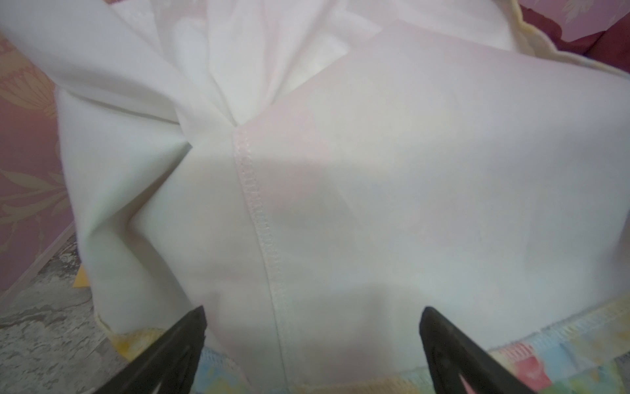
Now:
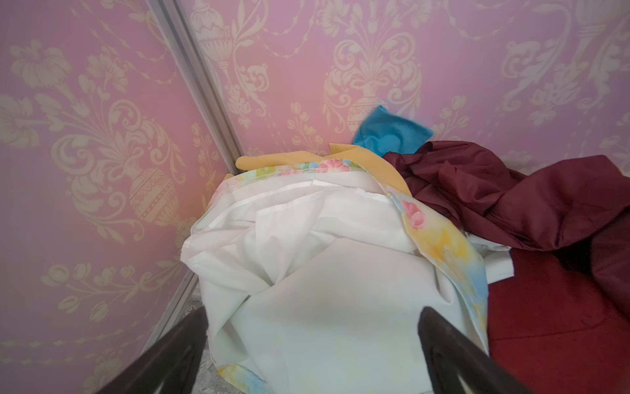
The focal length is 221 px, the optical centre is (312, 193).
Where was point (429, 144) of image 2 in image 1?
hidden
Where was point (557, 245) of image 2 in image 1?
out of view
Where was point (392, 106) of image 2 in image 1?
out of view
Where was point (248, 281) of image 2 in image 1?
[183, 97]
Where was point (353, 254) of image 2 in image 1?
[432, 41]
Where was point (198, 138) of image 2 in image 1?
out of view
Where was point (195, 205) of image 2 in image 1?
hidden
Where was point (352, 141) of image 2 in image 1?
hidden
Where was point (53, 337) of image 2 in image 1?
out of view
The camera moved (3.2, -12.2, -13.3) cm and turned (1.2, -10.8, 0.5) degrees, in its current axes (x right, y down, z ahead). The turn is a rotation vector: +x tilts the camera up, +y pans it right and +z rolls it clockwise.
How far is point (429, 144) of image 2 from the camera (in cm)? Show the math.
Match in image 1: hidden, so can't triangulate
Depth ≈ 42.7 cm
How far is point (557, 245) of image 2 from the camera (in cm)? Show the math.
Match in image 1: out of view, so can't triangulate
Depth ≈ 22.7 cm
